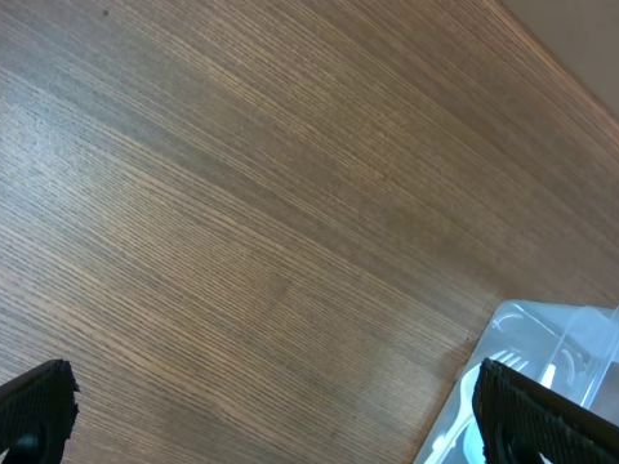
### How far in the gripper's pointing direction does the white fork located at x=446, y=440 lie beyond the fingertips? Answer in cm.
14.4

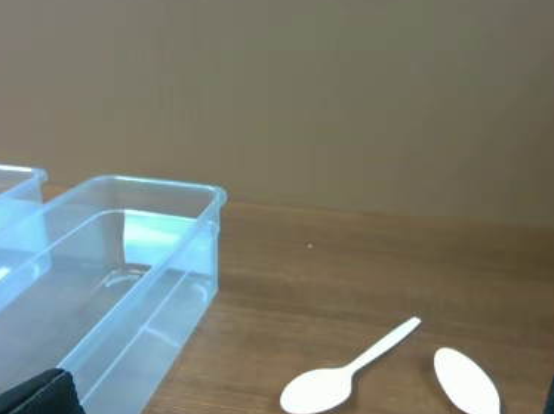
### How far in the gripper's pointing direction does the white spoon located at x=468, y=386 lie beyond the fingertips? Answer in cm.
19.4

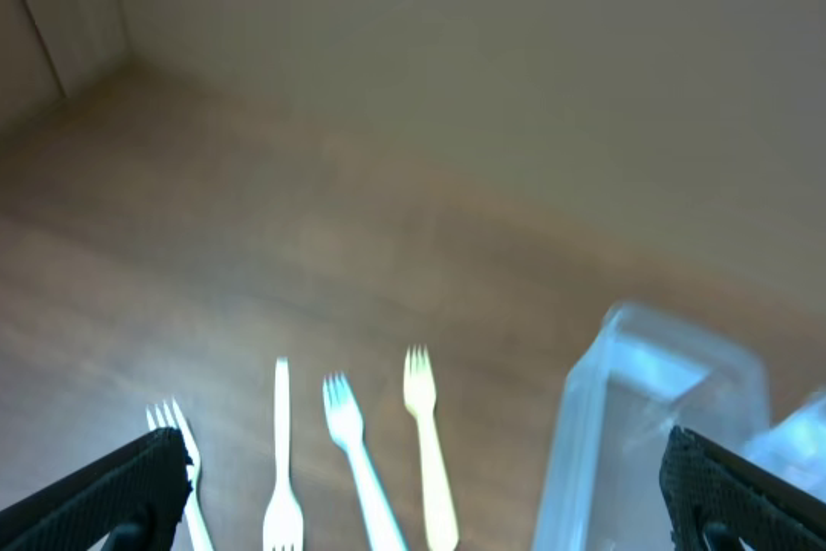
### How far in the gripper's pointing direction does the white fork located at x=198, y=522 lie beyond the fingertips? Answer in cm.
16.0

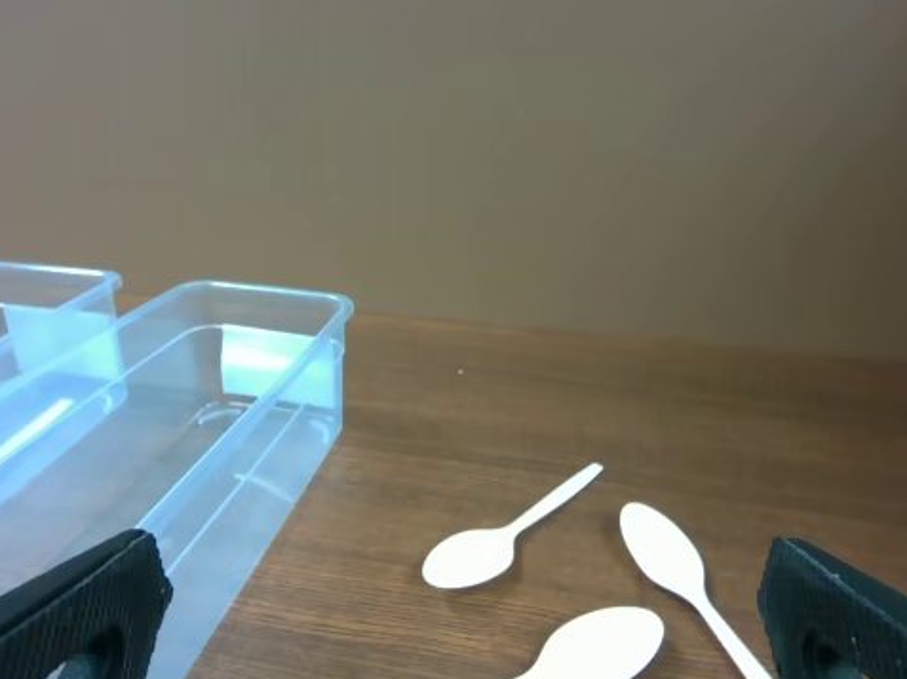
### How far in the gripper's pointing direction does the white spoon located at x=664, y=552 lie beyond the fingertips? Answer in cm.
19.4

